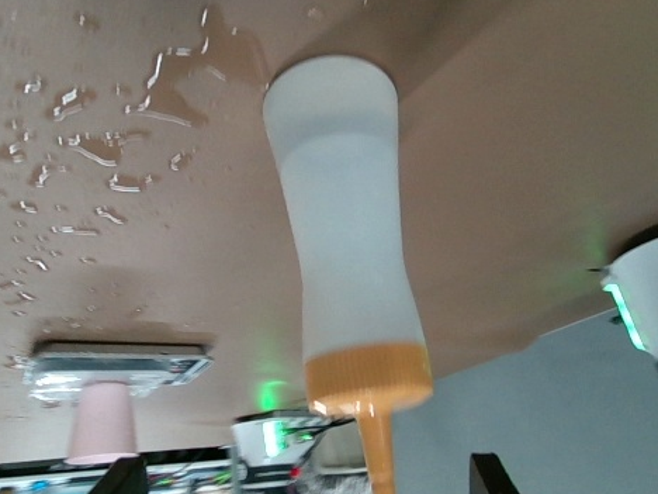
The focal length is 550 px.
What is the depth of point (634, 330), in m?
0.55
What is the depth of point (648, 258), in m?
0.51
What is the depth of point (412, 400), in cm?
19.1
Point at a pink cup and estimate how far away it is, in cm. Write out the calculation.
Pixel: (104, 421)
Opposite edges: (101, 382), (101, 463)
Span in pixels = 463 - 382 = 81 px
Real span ≈ 9.1 cm
Depth = focal length × real span / span in pixels = 550 × 9.1 / 81 = 61.8 cm
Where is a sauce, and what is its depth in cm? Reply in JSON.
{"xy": [343, 247], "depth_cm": 20.3}
